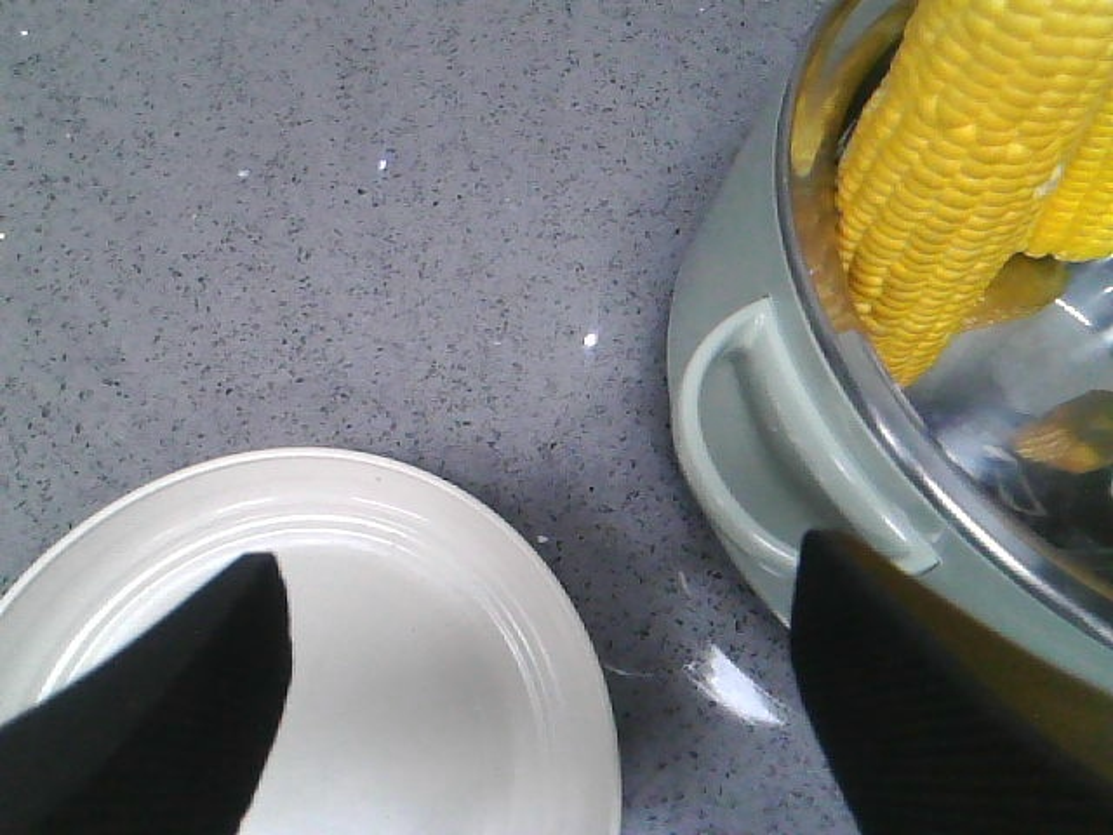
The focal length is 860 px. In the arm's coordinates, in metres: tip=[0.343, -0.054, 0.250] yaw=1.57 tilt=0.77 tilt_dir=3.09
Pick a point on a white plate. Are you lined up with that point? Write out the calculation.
White plate: at (449, 708)
Where the gripper would land, going straight down: (495, 674)
Error right in the image ≈ -0.015 m
Error up in the image ≈ -0.010 m
Image right, in the arm's axes = (cos(yaw), sin(yaw)) = (cos(1.57), sin(1.57)) = (0.001, 1.000)
Image up, in the arm's axes = (-sin(yaw), cos(yaw)) = (-1.000, 0.001)
Move = error right · image right + error up · image up = -0.015 · (0.001, 1.000) + (-0.010) · (-1.000, 0.001) = (0.010, -0.015) m
New position = tip + move = (0.343, -0.054) + (0.010, -0.015) = (0.353, -0.069) m
Length of the move = √(0.010² + (-0.015)²) = 0.018 m
Lined up (within 0.02 m)? 0.018 < 0.02, so yes
